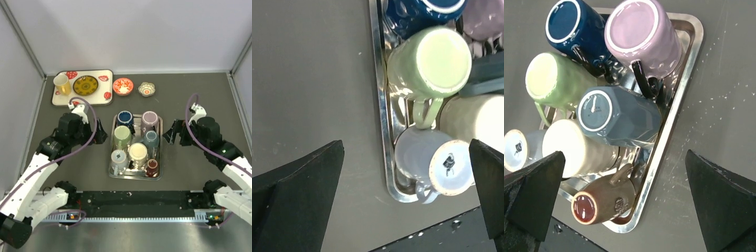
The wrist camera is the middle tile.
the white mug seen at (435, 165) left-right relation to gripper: right
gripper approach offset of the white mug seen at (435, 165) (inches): 1.4
